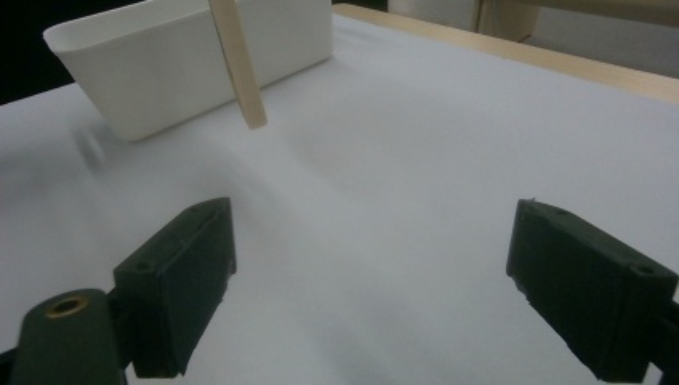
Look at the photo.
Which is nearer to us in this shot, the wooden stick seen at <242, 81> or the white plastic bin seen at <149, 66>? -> The wooden stick.
